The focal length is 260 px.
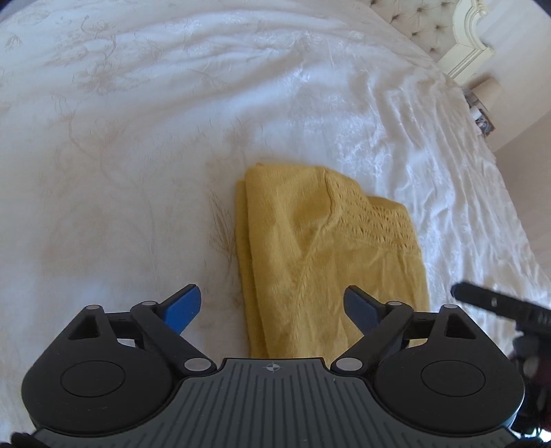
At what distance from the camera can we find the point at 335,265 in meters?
0.229

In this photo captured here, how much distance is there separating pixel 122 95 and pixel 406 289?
0.371 m

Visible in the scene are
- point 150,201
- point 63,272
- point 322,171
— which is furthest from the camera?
point 322,171

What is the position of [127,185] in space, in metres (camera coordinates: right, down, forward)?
(-0.111, -0.034, 0.171)

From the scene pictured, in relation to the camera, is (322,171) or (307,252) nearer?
(307,252)

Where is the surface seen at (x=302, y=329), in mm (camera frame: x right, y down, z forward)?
(24, 81, 193)

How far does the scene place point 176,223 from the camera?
0.181 metres

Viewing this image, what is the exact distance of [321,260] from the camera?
8.85 inches

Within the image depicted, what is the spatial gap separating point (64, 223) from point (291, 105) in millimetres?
277

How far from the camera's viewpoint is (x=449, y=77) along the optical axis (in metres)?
0.997

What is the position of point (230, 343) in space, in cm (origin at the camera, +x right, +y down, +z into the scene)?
(-3.0, 8.2, 16.8)

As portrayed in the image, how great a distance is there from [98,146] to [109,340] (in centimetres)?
17.6

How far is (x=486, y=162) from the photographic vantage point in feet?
2.310

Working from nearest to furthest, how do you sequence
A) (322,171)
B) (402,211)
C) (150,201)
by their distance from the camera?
1. (150,201)
2. (322,171)
3. (402,211)

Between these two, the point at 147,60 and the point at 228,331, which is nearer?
the point at 228,331

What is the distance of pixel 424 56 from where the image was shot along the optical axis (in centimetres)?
87.4

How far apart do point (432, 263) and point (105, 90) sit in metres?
0.464

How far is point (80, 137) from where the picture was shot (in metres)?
0.162

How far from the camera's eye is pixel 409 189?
348mm

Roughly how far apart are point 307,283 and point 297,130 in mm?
173

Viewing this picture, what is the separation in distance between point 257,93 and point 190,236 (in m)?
0.196

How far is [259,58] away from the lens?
310mm

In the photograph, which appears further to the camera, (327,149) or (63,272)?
(327,149)
